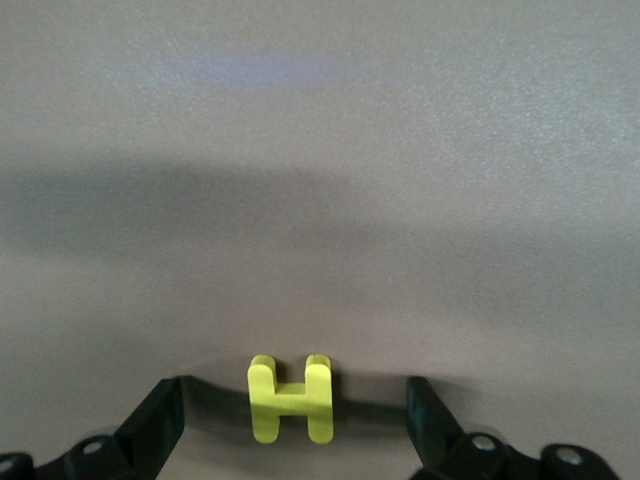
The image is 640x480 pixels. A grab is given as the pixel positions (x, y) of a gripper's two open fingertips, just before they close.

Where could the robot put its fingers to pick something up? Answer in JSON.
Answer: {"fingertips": [[226, 393], [361, 395]]}

